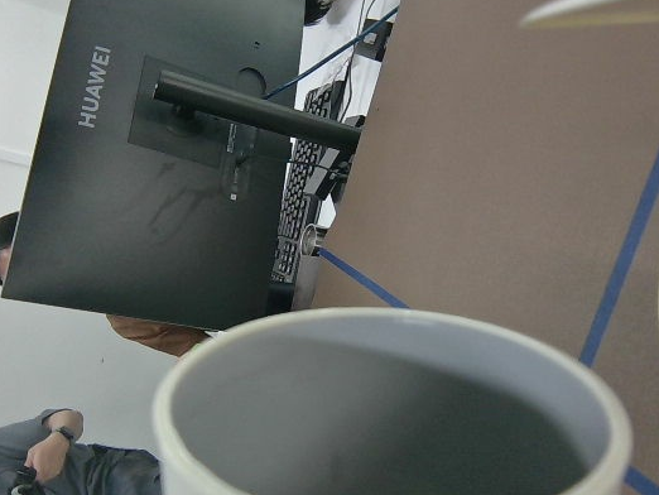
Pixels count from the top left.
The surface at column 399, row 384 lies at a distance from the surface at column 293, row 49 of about 80 centimeters.
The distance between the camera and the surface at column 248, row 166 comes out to 80 centimeters.
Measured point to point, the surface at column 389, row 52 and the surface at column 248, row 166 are 25 centimeters apart.
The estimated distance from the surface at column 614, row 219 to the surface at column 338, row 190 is 54 centimeters.
